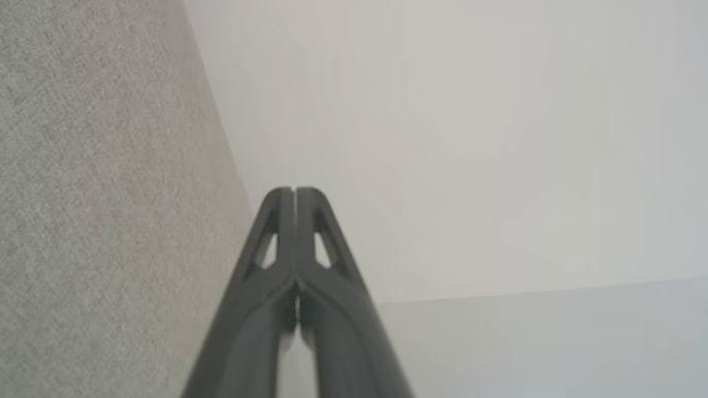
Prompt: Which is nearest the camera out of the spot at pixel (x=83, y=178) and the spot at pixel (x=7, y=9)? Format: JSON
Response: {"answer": "spot at pixel (x=7, y=9)"}

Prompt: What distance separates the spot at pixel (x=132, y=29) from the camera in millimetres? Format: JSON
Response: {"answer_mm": 259}

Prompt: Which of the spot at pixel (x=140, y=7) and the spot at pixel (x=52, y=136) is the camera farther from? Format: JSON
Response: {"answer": "spot at pixel (x=140, y=7)"}

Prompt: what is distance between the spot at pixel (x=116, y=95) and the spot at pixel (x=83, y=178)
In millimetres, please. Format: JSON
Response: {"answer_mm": 52}

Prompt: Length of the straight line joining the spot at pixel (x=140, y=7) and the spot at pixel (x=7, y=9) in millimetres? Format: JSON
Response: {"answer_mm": 112}

